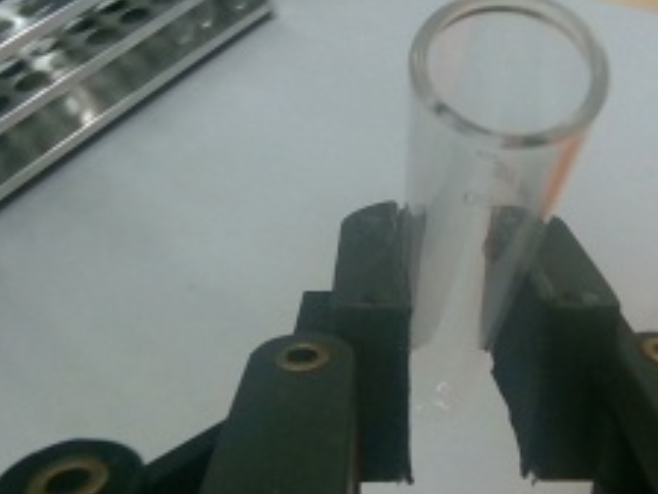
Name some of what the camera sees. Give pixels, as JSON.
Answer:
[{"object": "clear glass test tube", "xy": [497, 163]}]

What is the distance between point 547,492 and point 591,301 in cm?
15.1

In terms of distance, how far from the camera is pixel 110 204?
1.140 ft

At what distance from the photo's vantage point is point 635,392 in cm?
6.5

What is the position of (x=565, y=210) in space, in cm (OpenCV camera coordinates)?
(10.5, -1.6, 27.5)

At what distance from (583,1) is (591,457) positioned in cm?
36.3

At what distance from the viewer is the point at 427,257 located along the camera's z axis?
8.0 cm

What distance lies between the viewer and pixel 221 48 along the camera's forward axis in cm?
42.5

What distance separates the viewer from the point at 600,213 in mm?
268

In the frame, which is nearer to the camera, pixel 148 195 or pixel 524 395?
pixel 524 395

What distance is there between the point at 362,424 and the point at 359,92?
0.997 ft

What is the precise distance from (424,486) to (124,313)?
0.514 ft

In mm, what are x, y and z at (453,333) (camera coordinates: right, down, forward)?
(18, 12, 90)

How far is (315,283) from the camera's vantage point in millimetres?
281

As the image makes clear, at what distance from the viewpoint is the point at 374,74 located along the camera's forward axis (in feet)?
1.217

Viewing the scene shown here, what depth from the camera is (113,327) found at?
292 mm

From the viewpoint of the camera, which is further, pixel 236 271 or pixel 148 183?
pixel 148 183

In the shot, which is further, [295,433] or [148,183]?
[148,183]
